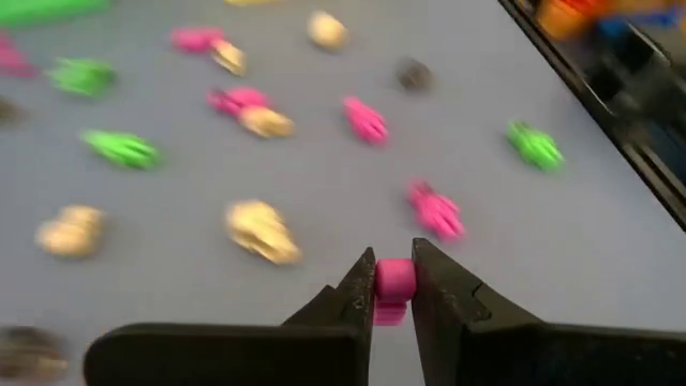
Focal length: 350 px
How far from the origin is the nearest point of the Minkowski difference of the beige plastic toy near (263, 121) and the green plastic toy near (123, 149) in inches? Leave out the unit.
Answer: 2
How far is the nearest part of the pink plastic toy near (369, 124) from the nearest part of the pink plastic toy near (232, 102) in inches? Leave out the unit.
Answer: 2
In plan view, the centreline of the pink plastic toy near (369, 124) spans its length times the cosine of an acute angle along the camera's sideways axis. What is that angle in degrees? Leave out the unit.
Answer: 56
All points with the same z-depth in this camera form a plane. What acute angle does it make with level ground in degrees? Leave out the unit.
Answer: 37
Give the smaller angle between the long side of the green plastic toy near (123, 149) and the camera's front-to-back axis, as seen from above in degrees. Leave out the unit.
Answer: 71
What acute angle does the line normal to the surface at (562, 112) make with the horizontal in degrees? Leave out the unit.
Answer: 90
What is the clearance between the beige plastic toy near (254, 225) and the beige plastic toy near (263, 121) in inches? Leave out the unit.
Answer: 2
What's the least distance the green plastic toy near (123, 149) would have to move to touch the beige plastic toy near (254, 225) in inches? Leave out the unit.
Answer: 2
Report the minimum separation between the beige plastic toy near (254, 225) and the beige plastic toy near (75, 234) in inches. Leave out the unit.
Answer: 2
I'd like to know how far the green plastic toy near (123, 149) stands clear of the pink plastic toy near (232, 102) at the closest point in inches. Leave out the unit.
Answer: 2
